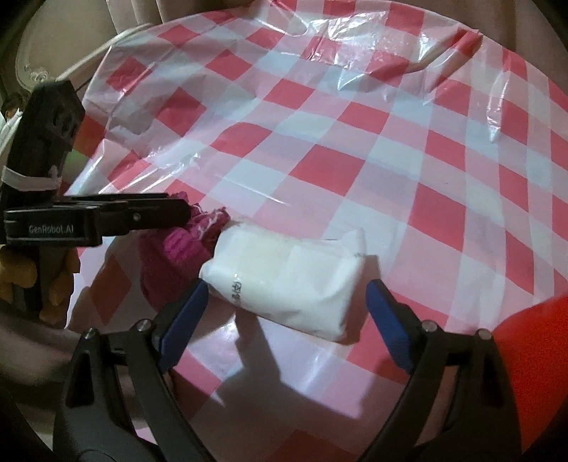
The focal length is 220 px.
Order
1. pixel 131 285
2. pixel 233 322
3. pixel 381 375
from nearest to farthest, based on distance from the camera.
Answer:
pixel 381 375 → pixel 233 322 → pixel 131 285

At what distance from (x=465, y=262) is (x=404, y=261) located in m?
0.058

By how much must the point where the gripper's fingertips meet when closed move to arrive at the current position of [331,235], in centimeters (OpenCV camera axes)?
(3.1, -2.6, 3.1)

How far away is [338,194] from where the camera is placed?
182 mm

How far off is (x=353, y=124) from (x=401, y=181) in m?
0.102

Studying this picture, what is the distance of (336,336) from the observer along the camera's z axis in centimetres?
10.2

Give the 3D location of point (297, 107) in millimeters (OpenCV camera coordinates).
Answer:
(14, -153, 267)

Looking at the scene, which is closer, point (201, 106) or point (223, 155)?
point (223, 155)

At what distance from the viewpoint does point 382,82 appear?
0.825 feet

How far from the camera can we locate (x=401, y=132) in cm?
22.6

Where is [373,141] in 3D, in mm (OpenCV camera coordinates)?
(97, -89, 220)

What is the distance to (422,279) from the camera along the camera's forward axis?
131 millimetres

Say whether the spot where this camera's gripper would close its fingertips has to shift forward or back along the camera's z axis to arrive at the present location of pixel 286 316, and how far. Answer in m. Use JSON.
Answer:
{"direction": "back", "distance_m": 0.028}

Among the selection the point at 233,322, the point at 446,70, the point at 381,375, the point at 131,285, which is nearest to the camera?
the point at 381,375

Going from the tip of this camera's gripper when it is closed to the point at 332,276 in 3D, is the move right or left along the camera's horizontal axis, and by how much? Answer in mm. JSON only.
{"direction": "right", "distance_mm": 20}

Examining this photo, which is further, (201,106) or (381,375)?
(201,106)

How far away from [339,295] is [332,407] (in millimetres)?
75

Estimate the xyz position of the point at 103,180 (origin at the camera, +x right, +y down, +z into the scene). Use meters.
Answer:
(-0.254, -0.056, 0.218)

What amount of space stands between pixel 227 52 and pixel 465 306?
0.440 metres

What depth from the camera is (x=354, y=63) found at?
10.15 inches

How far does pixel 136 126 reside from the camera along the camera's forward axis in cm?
23.0

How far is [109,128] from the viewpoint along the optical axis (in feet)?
0.699

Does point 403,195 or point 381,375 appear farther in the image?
point 403,195

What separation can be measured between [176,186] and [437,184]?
0.271 metres

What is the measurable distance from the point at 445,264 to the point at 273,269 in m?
0.132

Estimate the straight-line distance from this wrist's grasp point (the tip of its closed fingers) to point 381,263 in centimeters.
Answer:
6.7

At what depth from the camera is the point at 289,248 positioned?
0.349 feet
